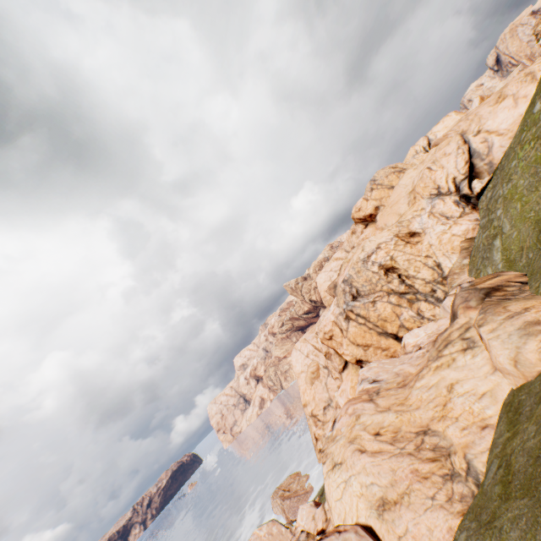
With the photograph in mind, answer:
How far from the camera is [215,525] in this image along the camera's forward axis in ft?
245

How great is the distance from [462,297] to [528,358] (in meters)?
8.65

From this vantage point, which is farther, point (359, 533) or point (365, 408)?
point (365, 408)

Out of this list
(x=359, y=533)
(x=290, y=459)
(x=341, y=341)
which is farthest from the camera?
(x=290, y=459)

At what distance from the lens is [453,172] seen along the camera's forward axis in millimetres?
35906

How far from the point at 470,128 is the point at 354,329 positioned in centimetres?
3078

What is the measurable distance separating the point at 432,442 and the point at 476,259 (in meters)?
19.3

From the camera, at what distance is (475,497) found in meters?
11.3

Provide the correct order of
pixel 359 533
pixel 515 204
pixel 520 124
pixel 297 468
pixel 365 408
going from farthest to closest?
pixel 297 468 → pixel 520 124 → pixel 515 204 → pixel 365 408 → pixel 359 533

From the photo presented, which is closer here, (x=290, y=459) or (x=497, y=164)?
(x=497, y=164)

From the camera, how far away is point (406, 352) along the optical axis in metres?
27.9

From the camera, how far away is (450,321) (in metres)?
21.6

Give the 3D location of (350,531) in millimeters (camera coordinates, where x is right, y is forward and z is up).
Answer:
(3800, 12867, -12405)

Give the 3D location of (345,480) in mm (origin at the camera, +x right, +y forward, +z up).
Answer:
(4382, 15844, -12304)

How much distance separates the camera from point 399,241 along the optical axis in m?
37.9

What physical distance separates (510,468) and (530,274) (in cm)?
1409

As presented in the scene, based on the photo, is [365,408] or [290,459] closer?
[365,408]

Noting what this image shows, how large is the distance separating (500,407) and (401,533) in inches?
303

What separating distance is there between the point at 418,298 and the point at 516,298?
1868 centimetres

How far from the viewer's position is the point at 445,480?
12797mm

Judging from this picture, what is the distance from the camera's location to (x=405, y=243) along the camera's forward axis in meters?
37.7

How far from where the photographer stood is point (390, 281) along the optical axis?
120 ft

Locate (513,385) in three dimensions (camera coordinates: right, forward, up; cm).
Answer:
(1220, 1358, -579)
